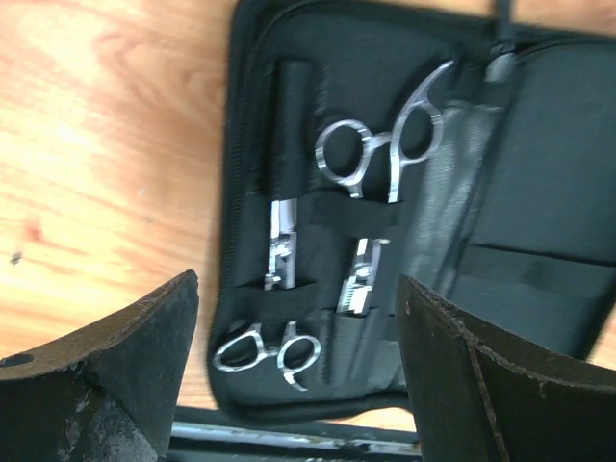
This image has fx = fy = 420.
[request] What is the forward (approach-axis) distance from the jaw tips to the thinning scissors seen at (358, 284)?
[A] 118 mm
[B] 60 mm
[C] 31 mm
[reply] C
[request] What is the depth gap between the gripper fingertips and the black case seen at (525, 223), along the approach direction only?
[A] 89 mm
[B] 18 mm
[C] 52 mm
[D] 30 mm
[reply] C
[request] What lateral correction lines the TCP up with the thinning scissors seen at (358, 284)?
[A] 31 mm to the right
[B] 31 mm to the left
[reply] A
[request] Does the end effector need a leftward or rightward shift to align with the black case seen at (525, 223)?
[A] left
[B] right
[reply] B
